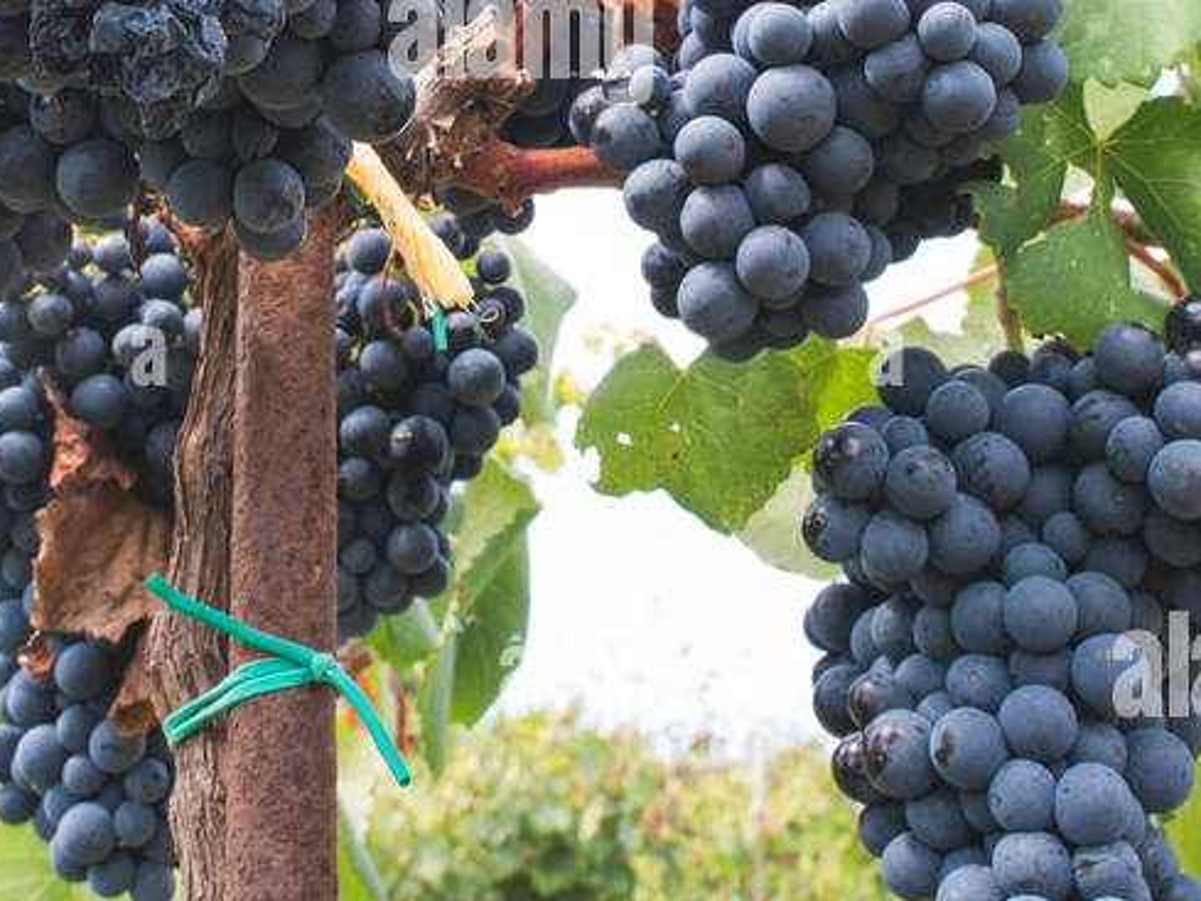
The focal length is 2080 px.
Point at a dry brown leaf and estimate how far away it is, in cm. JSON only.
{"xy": [97, 551], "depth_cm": 48.6}
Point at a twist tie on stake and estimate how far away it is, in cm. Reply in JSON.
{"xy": [268, 678], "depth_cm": 40.6}
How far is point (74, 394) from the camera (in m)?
0.488
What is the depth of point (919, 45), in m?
0.391
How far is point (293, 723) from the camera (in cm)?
41.0
